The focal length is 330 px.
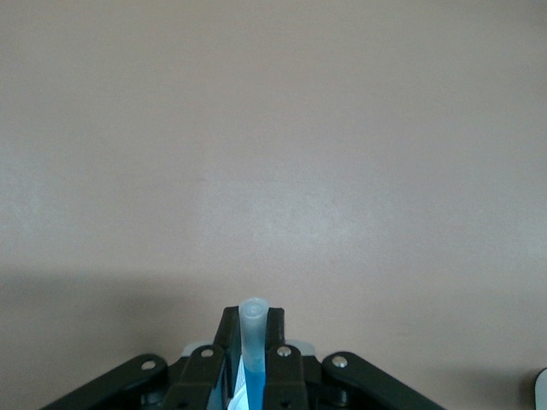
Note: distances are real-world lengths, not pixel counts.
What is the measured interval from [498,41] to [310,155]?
0.306 meters

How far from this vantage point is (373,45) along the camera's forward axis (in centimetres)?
40.7

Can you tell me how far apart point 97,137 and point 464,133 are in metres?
0.431

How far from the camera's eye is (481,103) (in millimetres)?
419

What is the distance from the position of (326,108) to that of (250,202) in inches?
5.65

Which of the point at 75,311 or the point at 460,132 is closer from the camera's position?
the point at 75,311

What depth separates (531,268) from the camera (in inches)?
15.79

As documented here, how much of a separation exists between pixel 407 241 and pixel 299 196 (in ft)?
0.448

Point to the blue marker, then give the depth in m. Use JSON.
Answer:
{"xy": [255, 376], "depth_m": 0.157}

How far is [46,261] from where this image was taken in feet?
1.079

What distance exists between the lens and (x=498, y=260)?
0.396 metres

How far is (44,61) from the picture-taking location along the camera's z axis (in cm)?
35.2

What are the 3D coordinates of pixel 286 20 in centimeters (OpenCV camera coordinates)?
(1.4, -22.4, 39.6)

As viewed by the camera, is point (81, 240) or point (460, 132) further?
point (460, 132)

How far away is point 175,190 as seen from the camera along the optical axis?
0.354 meters

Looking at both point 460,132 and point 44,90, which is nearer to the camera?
point 44,90

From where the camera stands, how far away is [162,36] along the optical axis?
0.372m

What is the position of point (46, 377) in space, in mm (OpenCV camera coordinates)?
(-221, 165, 317)
